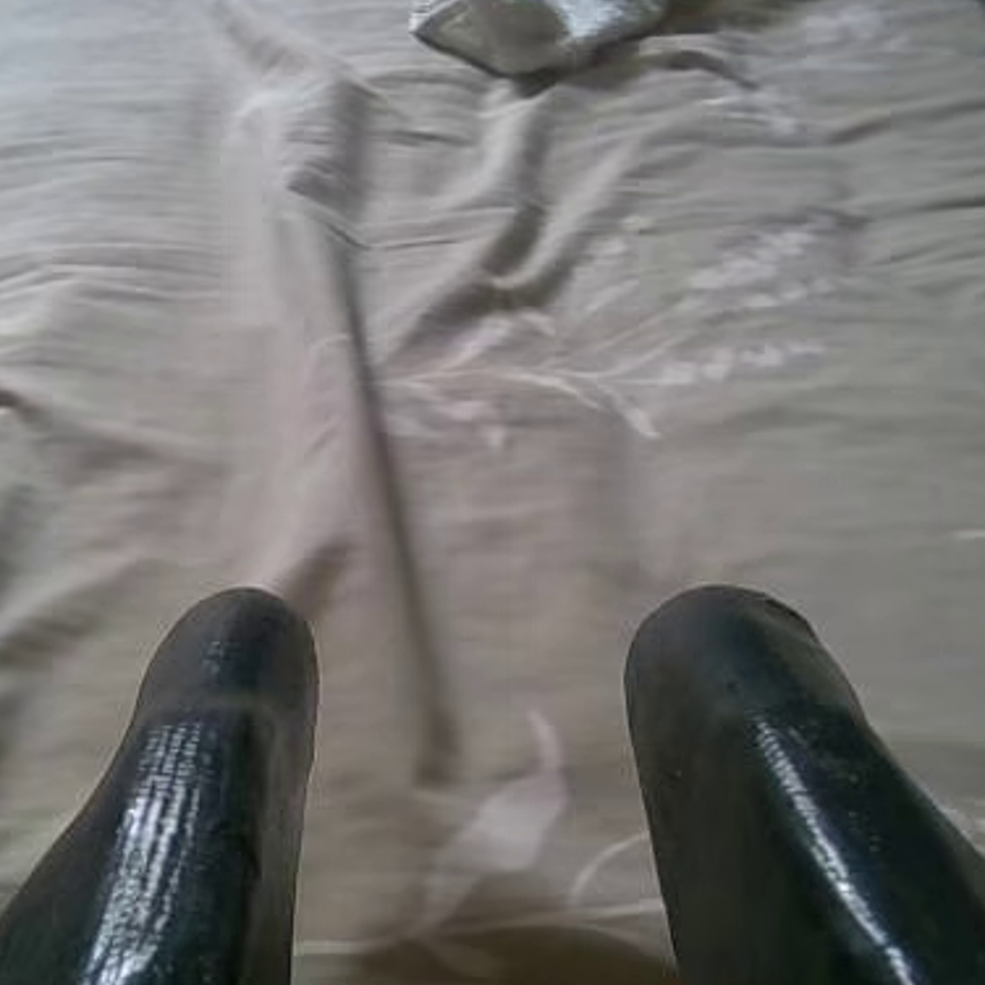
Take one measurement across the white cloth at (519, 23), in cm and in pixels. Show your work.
Physical size ≈ 12.2 cm
Edge pixels: (412, 23), (653, 23)
Apparent size = 653 − 412 = 241 px
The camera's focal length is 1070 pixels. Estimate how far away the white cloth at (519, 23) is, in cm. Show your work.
Depth = focal length × physical size / apparent size = 1070 × 12.2 / 241 = 54.2 cm
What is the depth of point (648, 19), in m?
0.532
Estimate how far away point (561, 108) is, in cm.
50.1
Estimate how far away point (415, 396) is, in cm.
37.3
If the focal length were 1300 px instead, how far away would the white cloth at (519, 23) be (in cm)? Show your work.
Depth = focal length × physical size / apparent size = 1300 × 12.2 / 241 = 65.8 cm
